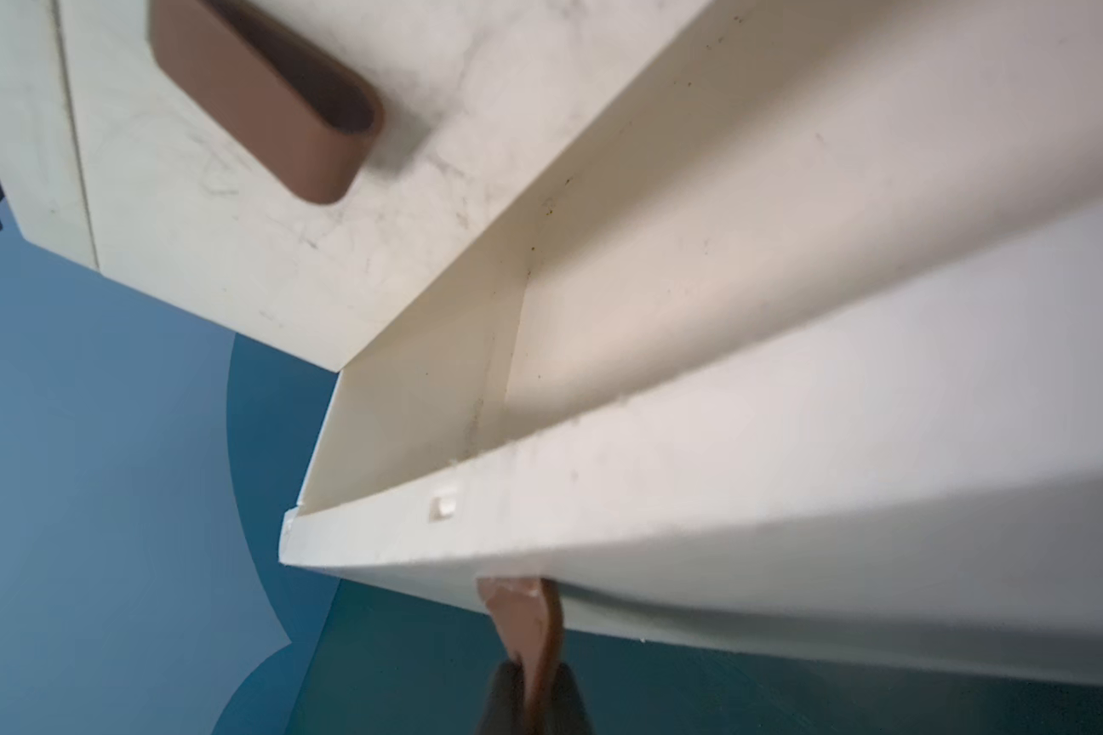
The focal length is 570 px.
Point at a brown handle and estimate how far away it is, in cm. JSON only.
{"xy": [275, 90], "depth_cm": 8.3}
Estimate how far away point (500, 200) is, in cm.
10.9
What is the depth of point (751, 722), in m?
0.19
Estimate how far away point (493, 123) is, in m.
0.09
